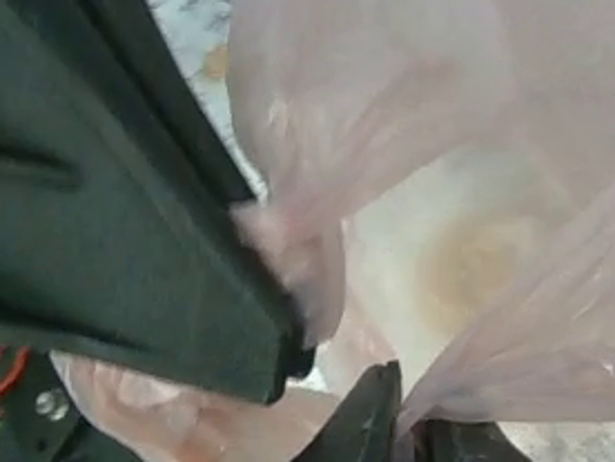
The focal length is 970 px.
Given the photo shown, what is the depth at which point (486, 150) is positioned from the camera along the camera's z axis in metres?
0.313

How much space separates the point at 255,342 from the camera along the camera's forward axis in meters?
0.121

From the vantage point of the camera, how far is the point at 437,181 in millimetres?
327

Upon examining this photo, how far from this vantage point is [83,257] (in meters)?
0.128

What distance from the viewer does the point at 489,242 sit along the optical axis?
30.7 cm

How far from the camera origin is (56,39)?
120 millimetres

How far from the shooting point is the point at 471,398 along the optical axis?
12.5 centimetres

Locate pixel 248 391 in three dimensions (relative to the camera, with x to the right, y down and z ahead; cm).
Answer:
(-0.7, 2.0, 12.3)

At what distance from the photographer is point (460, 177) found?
0.321m

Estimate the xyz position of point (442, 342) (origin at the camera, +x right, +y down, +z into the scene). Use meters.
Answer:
(0.044, 0.036, 0.309)

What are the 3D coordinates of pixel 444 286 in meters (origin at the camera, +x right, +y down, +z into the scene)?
(0.046, 0.018, 0.314)

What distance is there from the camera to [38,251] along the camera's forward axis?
130 mm
